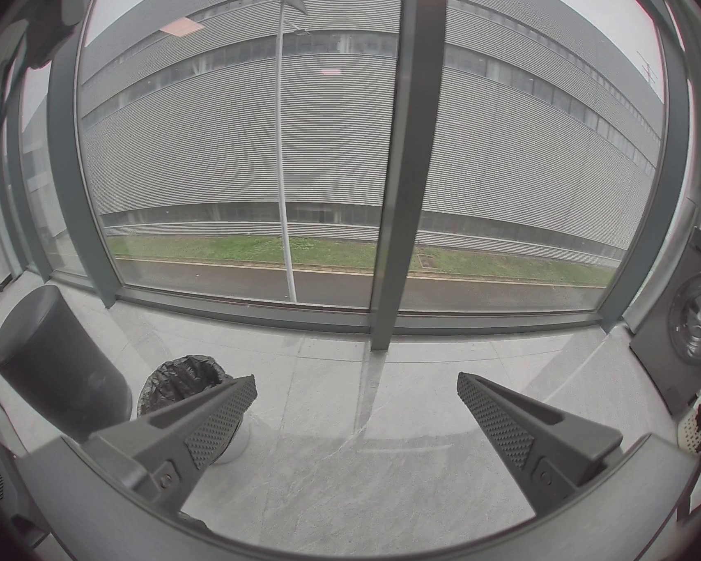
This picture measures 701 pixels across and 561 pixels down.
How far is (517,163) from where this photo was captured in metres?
0.509

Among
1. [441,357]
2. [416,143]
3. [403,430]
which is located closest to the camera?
[416,143]

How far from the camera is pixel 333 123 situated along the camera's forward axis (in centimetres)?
49.8

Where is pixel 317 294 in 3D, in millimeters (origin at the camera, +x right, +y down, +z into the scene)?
(-135, 56, 862)

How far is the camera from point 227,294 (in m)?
0.861

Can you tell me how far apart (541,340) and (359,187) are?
1.077 meters

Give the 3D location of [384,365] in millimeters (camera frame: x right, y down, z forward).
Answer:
(117, 294, 708)

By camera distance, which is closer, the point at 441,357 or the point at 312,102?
the point at 312,102

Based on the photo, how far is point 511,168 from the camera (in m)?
0.521

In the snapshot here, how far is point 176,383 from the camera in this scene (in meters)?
0.398

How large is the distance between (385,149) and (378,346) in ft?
2.119

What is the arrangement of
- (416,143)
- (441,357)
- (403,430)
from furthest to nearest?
(441,357) → (403,430) → (416,143)

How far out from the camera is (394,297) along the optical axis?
624 mm

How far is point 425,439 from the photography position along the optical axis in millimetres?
503

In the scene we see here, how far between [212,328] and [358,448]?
26.74 inches

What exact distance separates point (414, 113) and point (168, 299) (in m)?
1.166

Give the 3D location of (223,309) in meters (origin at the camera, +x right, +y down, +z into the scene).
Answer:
(-0.531, 0.123, 0.809)

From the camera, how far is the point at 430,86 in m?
0.309

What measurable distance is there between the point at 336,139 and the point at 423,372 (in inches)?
31.04

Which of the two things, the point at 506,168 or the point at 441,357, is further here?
the point at 441,357

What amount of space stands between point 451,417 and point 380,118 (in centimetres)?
89.5

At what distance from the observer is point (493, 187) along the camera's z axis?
1.861 ft
